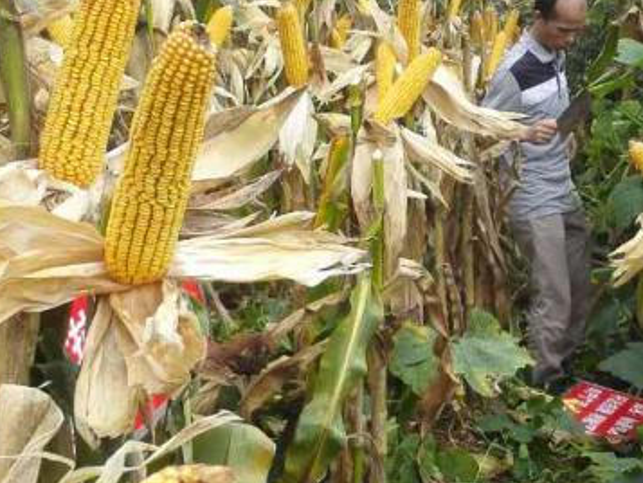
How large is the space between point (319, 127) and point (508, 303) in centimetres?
224

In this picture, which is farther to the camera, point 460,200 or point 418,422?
point 460,200

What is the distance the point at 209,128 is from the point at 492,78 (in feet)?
11.8

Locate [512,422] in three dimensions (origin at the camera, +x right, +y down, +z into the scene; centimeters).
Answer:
(71, 68, 468)

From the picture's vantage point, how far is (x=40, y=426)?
1281 mm

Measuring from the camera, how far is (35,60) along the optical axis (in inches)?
97.5

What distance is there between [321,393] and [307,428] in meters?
0.07

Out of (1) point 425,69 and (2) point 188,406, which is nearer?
(2) point 188,406

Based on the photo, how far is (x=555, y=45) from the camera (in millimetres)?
5439

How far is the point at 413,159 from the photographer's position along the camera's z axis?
11.1ft

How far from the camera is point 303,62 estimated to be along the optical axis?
3.03m

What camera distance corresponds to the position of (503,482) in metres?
4.41

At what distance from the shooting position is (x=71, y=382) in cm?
163

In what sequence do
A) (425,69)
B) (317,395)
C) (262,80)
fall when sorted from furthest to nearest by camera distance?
(262,80)
(425,69)
(317,395)

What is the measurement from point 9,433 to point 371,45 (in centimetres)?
275

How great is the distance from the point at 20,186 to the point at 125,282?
0.81ft

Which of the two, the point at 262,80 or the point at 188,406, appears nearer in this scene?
the point at 188,406

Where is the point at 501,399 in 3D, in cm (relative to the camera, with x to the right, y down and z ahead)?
(70, 61, 484)

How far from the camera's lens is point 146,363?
1.42m

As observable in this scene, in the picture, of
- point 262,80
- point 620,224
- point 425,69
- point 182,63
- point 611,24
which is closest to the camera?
point 182,63

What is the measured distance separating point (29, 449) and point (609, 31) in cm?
530

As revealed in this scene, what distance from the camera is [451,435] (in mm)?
4674

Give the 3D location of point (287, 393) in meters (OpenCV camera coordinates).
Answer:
(-0.08, 0.35, 2.96)
